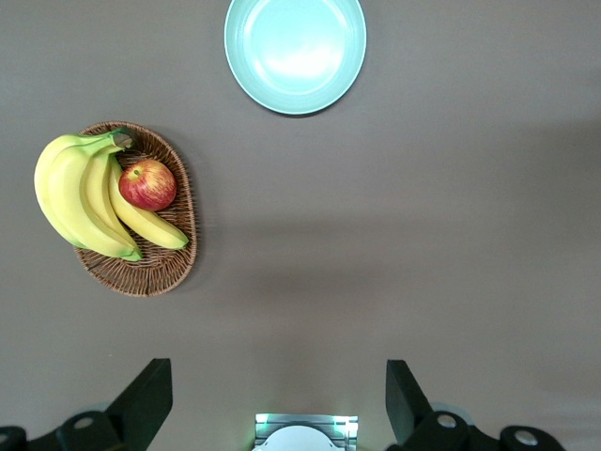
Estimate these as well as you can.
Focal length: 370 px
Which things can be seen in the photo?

Wicker basket, bananas, apple, turquoise plate, black gripper jaws

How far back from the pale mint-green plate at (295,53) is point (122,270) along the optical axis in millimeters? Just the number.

85

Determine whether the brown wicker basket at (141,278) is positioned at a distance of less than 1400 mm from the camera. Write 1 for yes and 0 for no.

1

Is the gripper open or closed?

The gripper is open.

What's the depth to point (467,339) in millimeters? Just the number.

636

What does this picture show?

A view from above of a grey surface holding a basket of fruit and a turquoise plate, with black gripper jaws at the bottom edge.

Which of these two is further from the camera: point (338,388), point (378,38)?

point (338,388)

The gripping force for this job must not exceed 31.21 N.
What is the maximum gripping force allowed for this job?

31.21 N

